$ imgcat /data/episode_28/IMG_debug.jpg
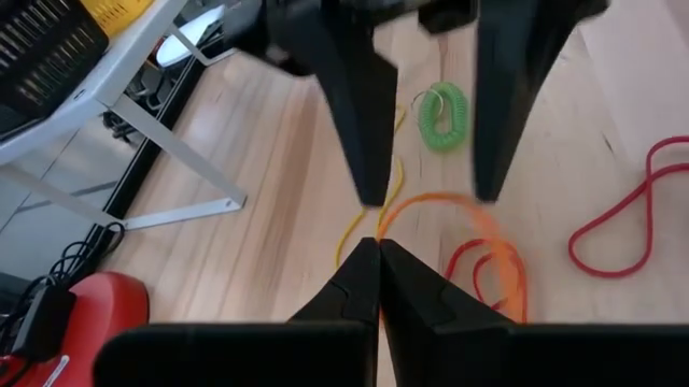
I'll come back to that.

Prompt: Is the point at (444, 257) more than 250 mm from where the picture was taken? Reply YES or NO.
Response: NO

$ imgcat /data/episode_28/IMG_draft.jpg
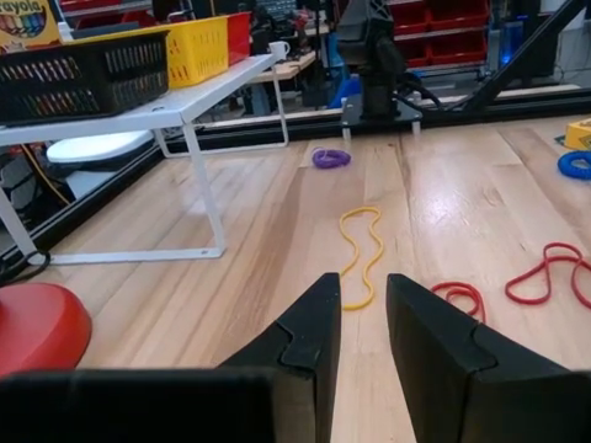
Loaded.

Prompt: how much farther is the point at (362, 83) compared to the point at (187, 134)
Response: 274 mm

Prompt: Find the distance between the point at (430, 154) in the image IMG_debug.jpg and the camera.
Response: 233 mm

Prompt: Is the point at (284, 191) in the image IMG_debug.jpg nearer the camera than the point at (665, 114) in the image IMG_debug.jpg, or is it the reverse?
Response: The point at (665, 114) in the image IMG_debug.jpg

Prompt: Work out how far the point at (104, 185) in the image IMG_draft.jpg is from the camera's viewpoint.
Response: 561 mm

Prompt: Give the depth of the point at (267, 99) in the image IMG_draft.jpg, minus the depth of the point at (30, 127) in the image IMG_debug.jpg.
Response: 2035 mm

